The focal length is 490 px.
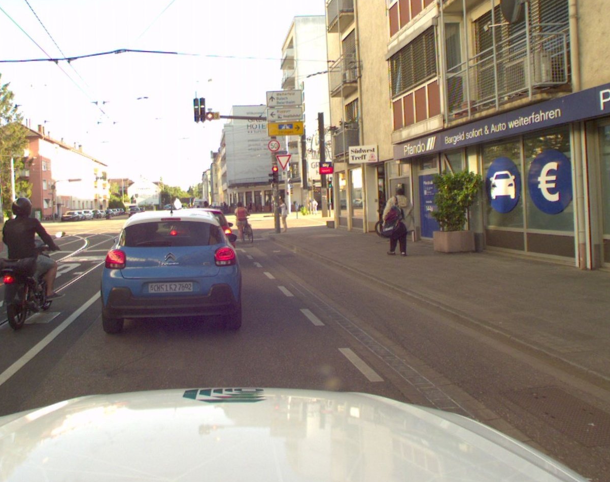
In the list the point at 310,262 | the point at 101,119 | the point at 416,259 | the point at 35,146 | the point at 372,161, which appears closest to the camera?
the point at 416,259

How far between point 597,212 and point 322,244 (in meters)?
7.99

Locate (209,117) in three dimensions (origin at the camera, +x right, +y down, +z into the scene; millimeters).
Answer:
(-4579, -5739, 22307)

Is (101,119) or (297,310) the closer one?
(297,310)

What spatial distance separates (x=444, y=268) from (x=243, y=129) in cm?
6607

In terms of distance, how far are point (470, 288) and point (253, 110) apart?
225 ft

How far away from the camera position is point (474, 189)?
38.8 feet

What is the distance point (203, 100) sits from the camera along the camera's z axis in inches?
873

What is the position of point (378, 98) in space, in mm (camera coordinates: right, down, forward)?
(2417, -4977, 17651)

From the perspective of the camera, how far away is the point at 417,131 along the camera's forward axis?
1355 centimetres

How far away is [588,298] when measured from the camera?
278 inches

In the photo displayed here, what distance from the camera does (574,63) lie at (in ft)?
29.6

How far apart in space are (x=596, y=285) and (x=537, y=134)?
467 cm

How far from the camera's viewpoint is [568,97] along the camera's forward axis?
8.65 meters

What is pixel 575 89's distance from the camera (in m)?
9.03

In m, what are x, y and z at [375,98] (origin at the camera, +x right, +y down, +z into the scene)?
(2.33, -5.07, 18.02)

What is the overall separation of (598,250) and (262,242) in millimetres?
12238

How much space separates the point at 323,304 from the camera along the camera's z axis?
308 inches

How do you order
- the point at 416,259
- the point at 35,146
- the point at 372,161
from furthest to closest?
the point at 35,146 → the point at 372,161 → the point at 416,259

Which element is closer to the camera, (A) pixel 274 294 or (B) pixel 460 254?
(A) pixel 274 294

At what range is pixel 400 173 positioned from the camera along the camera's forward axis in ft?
54.1

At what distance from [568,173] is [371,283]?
157 inches

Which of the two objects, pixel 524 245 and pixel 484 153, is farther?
pixel 484 153
